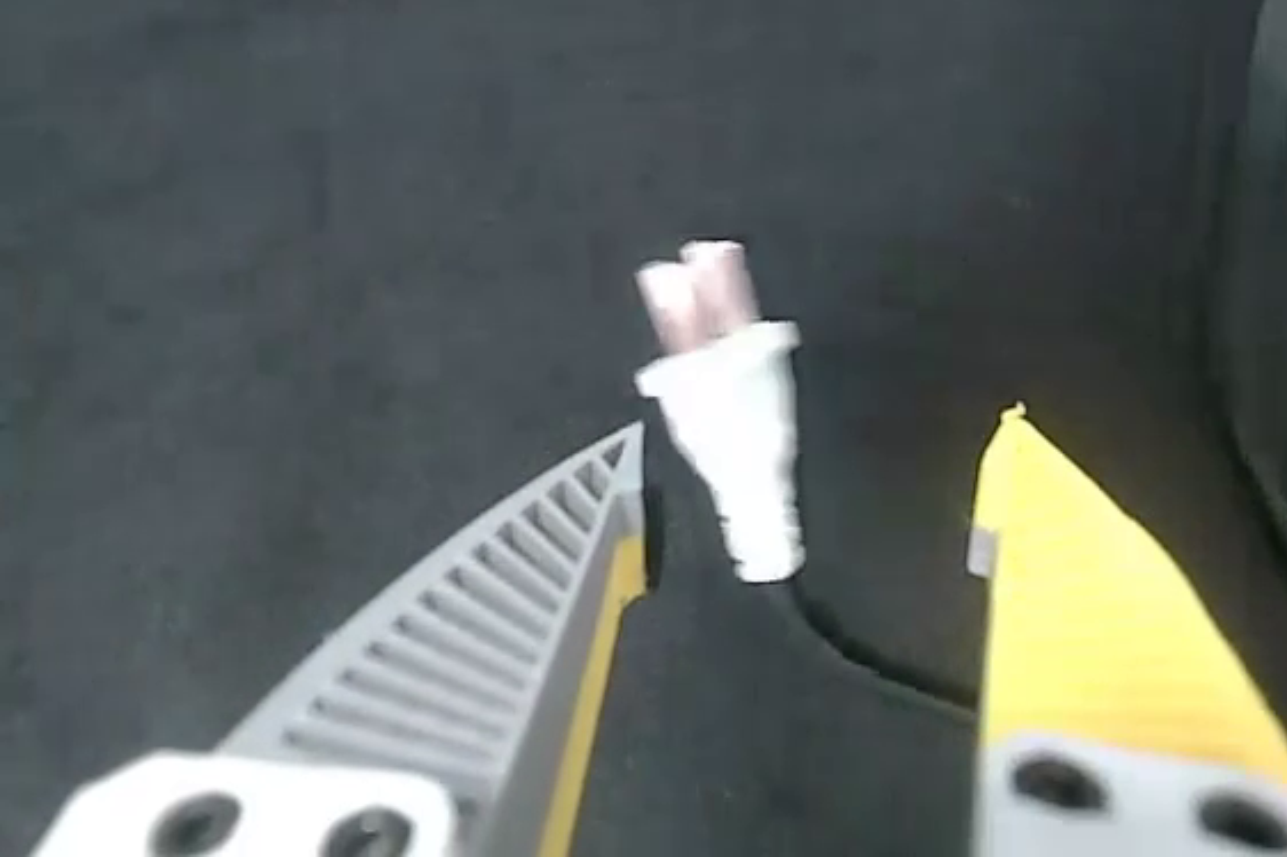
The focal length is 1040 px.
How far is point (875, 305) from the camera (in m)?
0.172
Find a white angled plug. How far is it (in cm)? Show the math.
Position in the image: (736, 420)
Edge pixels: (715, 243), (721, 529)
Size in the image = sqrt((721 - 715)^2 + (529 - 243)^2) = 286 px
Actual size: about 4.7 cm
Distance from the camera = focal length * actual size / size in the image = 1040 * 4.7 / 286 = 17.1 cm
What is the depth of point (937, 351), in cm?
17.3
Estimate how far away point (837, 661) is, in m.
0.174
